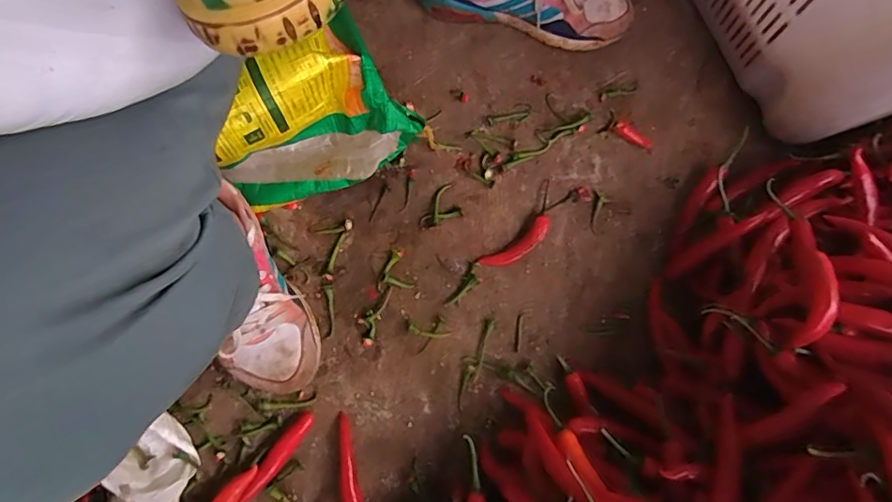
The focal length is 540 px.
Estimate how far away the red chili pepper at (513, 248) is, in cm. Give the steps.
Endpoints: (480, 265), (548, 216)
Real size ≈ 8.9 cm
Size in pixels = √((548 - 480)² + (265 - 216)²) = 84 px
Depth = focal length · real size / size in pixels = 540 · 8.9 / 84 = 57.2 cm
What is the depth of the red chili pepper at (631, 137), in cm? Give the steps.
Endpoints: (613, 122), (651, 148)
Real size ≈ 5.2 cm
Size in pixels = √((651 - 613)² + (148 - 122)²) = 46 px
Depth = focal length · real size / size in pixels = 540 · 5.2 / 46 = 61.0 cm
